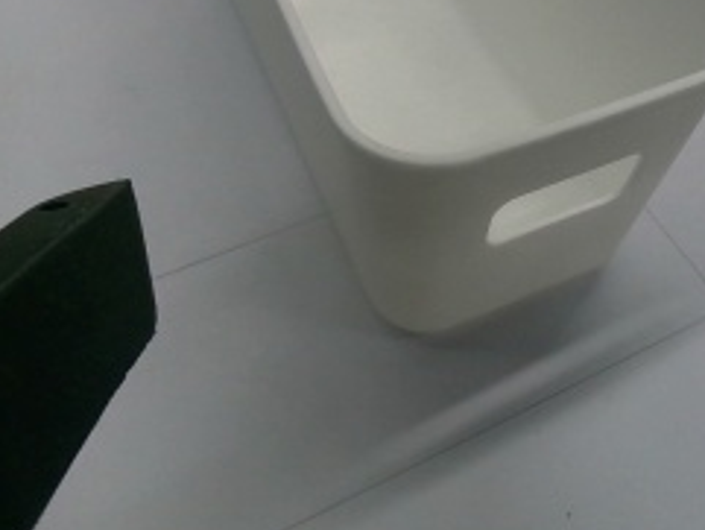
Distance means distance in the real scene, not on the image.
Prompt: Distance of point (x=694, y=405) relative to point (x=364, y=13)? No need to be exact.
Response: 208 mm

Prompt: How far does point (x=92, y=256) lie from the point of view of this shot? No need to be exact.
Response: It's roughly 81 mm from the lens.

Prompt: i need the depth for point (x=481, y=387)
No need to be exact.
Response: 189 mm or so.

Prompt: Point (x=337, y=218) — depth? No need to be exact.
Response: Depth: 203 mm.

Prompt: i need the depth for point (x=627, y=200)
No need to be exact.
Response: The camera is 165 mm from point (x=627, y=200).

